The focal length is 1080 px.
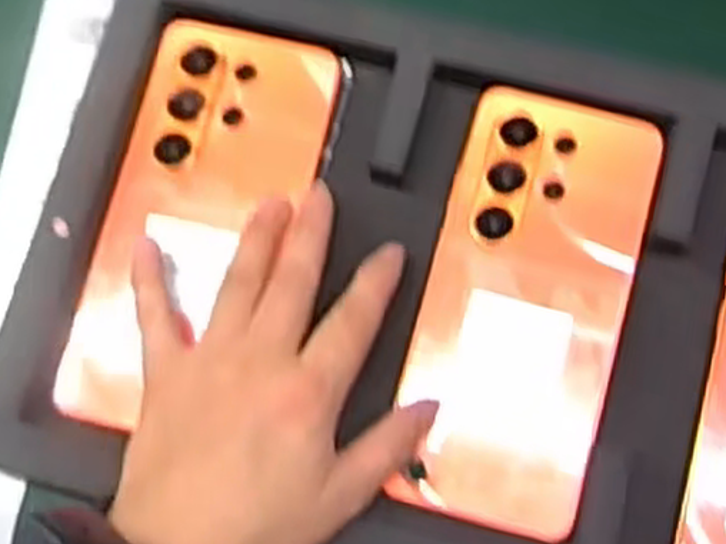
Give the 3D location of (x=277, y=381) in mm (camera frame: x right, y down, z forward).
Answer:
(-30, 39, 384)

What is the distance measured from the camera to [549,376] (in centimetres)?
42.0

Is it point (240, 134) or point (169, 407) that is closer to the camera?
point (169, 407)

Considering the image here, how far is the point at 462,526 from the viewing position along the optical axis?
411mm

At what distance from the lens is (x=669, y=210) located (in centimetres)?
42.3

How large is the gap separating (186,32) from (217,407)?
0.541 ft

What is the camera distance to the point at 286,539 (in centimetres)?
37.2

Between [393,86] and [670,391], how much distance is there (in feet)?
0.540

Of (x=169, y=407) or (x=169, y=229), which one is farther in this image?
(x=169, y=229)

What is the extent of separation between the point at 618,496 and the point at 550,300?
0.080 metres

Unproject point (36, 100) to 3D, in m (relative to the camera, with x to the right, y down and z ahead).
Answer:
(-0.143, -0.075, 0.476)

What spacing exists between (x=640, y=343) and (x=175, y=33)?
22.9 cm

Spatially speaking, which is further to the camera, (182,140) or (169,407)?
(182,140)

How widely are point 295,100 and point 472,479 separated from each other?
172mm

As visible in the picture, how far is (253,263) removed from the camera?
0.418m

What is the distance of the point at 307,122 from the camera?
1.479ft

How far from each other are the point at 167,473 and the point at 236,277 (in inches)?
3.18

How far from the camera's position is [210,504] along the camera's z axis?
0.367 metres

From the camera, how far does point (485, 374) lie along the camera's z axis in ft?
1.383

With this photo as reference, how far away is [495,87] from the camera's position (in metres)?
0.440

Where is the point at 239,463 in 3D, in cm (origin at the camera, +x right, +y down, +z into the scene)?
(-4.3, 6.6, 37.2)
